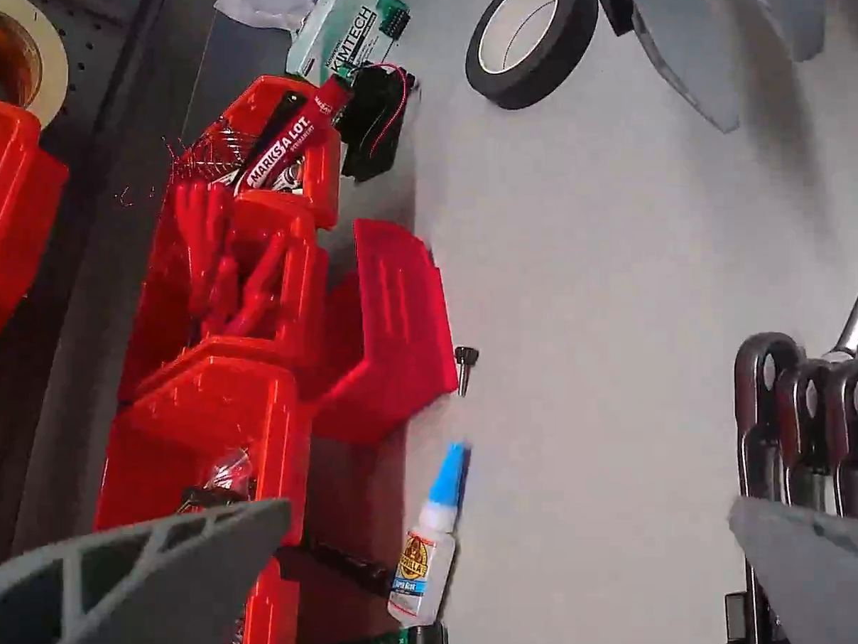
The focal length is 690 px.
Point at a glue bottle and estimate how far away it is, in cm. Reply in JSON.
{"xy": [422, 576], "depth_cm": 39.7}
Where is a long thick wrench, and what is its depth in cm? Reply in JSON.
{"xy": [768, 355], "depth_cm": 28.0}
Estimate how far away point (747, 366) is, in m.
0.279
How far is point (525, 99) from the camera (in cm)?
48.9
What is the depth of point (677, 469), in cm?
32.3
